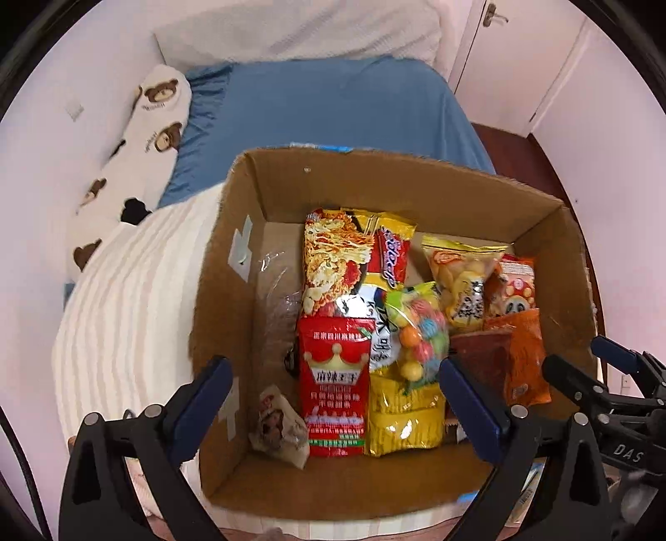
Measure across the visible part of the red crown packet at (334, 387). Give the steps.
Physical size ≈ 5.6 cm
Edges: (299, 387), (368, 387)
Size in the image = 368 - 299 = 69 px
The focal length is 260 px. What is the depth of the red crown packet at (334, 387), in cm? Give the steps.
Distance from the camera = focal length × physical size / size in the image = 260 × 5.6 / 69 = 21.1 cm
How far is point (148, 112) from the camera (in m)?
0.683
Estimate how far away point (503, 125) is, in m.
1.420
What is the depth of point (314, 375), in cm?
19.7
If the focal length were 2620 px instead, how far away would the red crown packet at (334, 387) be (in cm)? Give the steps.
Distance from the camera = focal length × physical size / size in the image = 2620 × 5.6 / 69 = 212.6 cm
